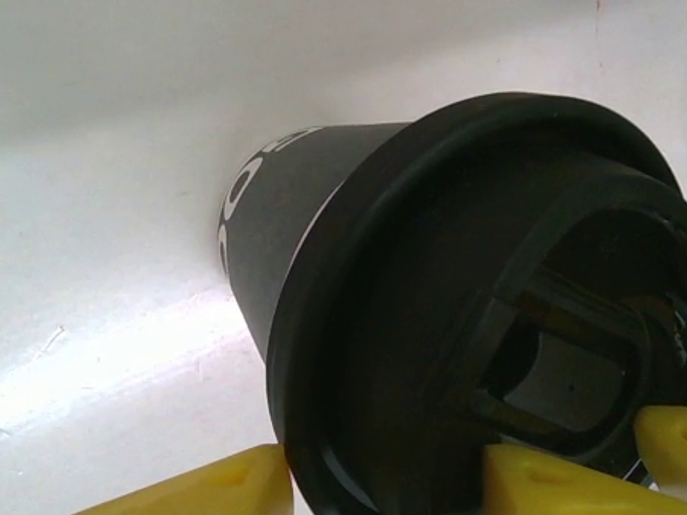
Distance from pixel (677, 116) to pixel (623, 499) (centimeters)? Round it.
24 centimetres
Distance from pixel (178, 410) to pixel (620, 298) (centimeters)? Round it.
15 centimetres
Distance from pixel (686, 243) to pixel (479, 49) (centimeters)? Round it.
13 centimetres
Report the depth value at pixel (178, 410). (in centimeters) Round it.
20 centimetres
